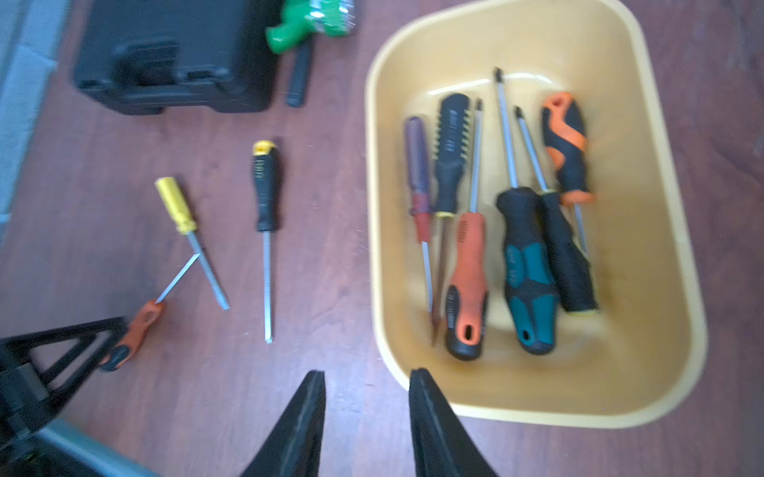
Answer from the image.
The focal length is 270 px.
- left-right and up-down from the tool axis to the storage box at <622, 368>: right: 0.15 m, down: 0.05 m
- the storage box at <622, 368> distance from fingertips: 0.16 m
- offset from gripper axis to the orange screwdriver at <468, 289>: right: 0.07 m, down: 0.03 m
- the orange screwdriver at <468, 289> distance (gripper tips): 0.12 m
